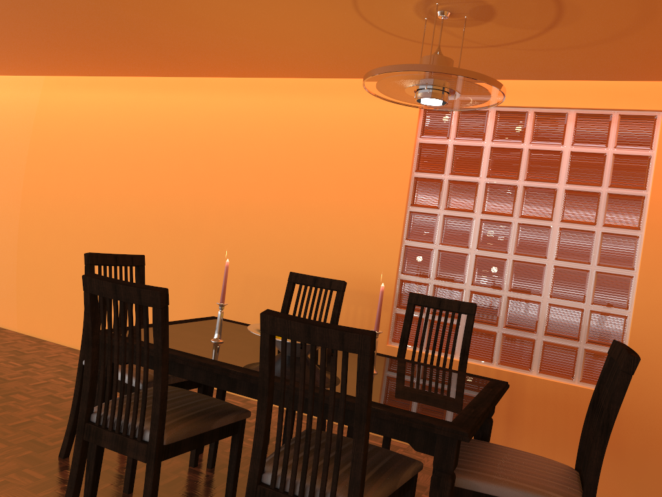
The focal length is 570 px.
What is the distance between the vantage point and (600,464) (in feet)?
4.74

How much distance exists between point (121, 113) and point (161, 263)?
1.05 meters

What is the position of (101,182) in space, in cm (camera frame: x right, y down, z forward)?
(-153, -44, 382)

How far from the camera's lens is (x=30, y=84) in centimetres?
414

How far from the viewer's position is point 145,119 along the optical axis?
3678 millimetres

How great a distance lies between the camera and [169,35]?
7.73 feet

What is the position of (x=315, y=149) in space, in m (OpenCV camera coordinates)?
(-0.09, -0.54, 3.16)

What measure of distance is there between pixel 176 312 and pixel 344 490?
2.41 metres

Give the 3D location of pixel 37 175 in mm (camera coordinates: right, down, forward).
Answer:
(-2093, -518, 4083)

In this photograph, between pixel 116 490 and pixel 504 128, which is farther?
pixel 504 128

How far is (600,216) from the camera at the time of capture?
2573mm

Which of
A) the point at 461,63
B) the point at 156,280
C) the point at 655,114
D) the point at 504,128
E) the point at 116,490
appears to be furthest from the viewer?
the point at 156,280

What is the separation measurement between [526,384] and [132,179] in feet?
8.72

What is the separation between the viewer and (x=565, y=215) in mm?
2628

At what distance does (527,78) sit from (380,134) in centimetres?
89

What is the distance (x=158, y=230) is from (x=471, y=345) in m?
2.03

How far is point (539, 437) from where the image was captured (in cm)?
263

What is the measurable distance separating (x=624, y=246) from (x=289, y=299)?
1.50 m

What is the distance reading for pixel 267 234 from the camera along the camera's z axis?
3.27 meters

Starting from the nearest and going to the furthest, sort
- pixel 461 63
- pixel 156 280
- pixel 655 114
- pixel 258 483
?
pixel 258 483, pixel 461 63, pixel 655 114, pixel 156 280

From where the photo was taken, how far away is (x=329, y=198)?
312 cm

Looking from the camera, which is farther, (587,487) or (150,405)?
(150,405)

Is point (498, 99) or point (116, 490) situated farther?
point (116, 490)
